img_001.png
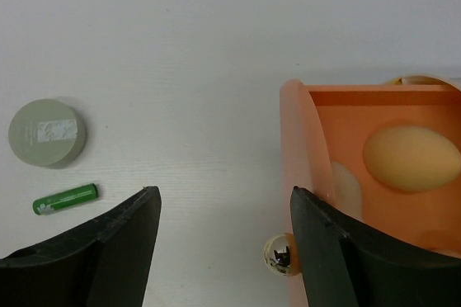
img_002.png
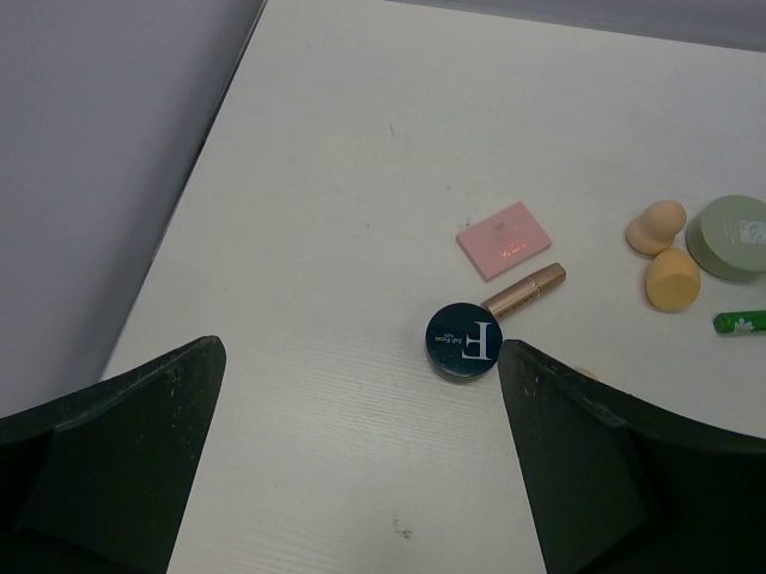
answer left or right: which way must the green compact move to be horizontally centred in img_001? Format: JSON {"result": "right"}
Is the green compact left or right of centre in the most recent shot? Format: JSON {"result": "right"}
